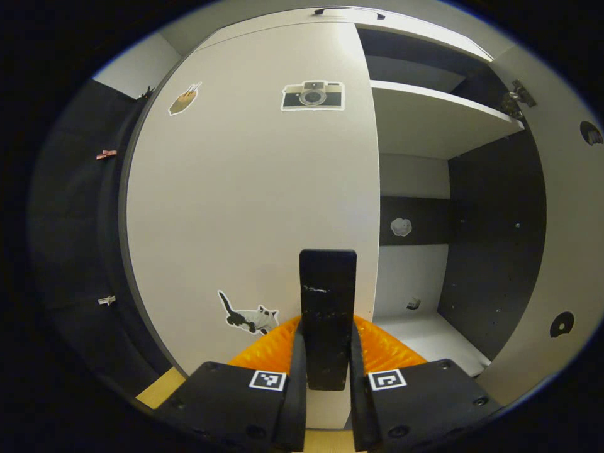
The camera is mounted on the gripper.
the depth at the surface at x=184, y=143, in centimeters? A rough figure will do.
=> 15 centimeters
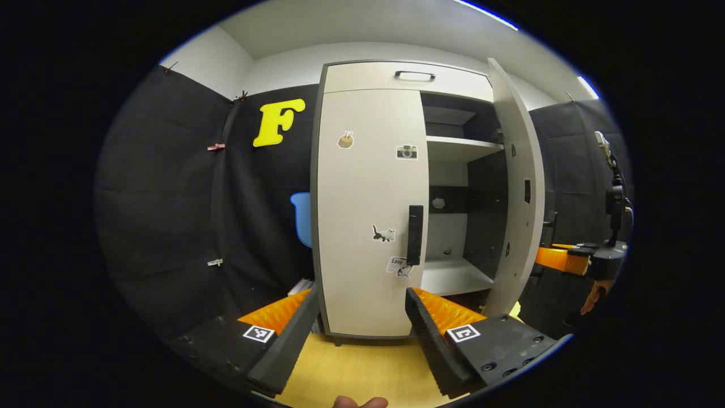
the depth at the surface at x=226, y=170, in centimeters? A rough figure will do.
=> 75 centimeters
